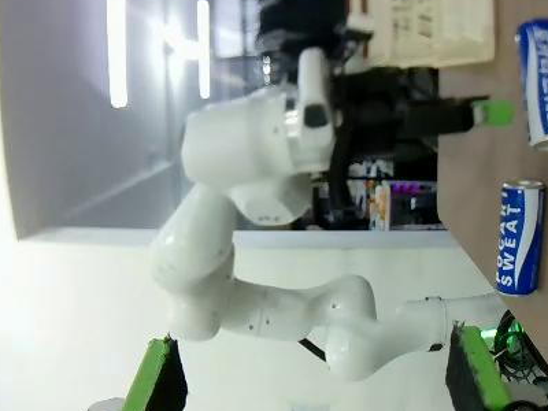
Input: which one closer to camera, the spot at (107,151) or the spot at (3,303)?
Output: Of the spot at (107,151) and the spot at (3,303), the shallower in depth is the spot at (3,303).
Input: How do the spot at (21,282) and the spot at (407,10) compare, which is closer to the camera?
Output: In this photo, of the spot at (21,282) and the spot at (407,10), the one closer to the camera is the spot at (407,10).
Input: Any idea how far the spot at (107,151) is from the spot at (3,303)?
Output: As the crow flies, the spot at (107,151) to the spot at (3,303) is 1.13 m.
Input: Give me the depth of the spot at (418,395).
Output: Judging by eye, the spot at (418,395) is 2.01 m from the camera.
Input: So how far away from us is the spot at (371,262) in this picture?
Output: Along the camera's viewing axis, the spot at (371,262) is 1.99 m out.
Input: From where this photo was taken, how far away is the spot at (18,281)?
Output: The picture puts the spot at (18,281) at a depth of 2.00 m.
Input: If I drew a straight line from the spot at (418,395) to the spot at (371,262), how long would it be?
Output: The vector from the spot at (418,395) to the spot at (371,262) has a length of 0.64 m.
